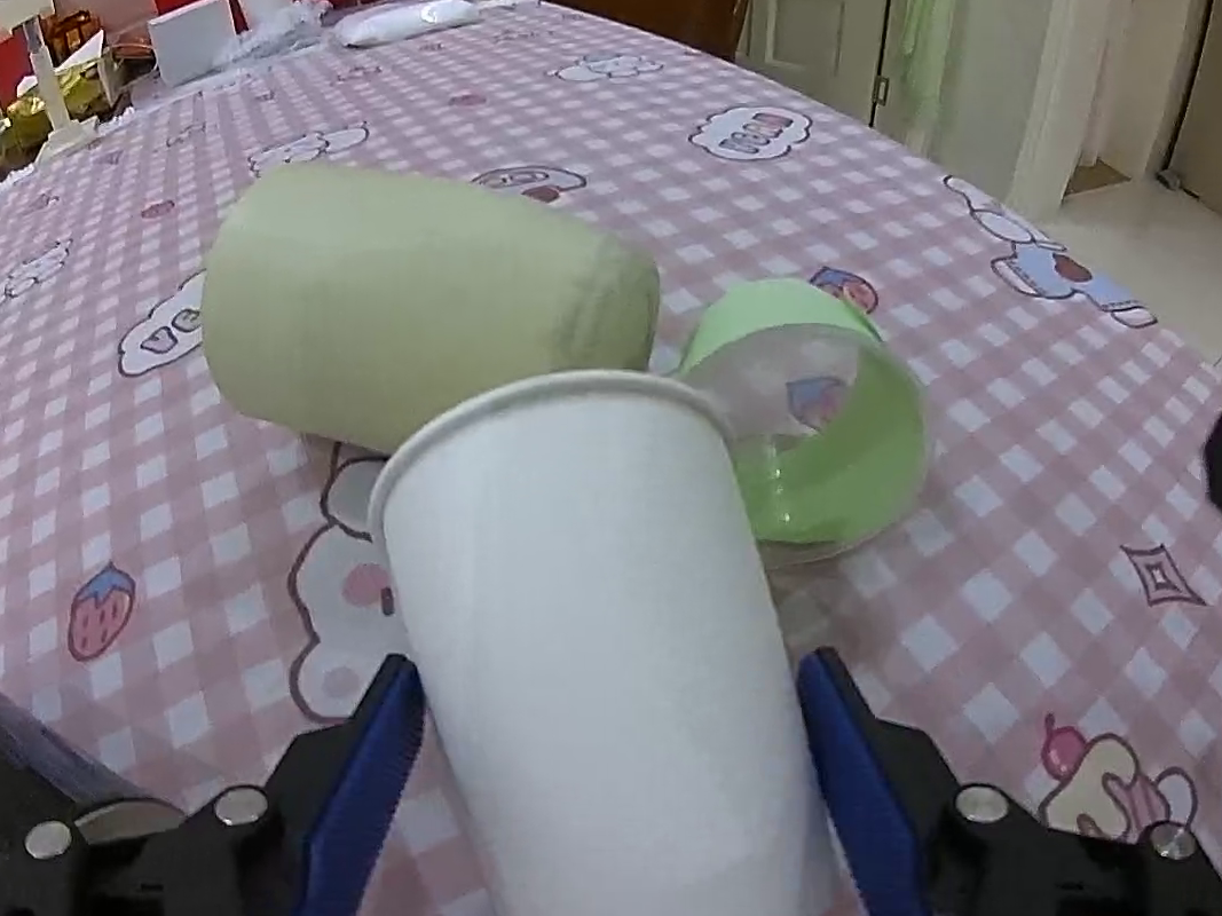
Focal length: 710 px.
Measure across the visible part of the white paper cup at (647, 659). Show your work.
Physical size ≈ 5.6 cm
Opposite edges: (436, 726), (776, 620)
Apparent size = √((776 − 436)² + (726 − 620)²) = 356 px
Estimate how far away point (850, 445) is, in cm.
17.8
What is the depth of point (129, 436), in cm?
21.4
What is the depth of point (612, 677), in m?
0.093
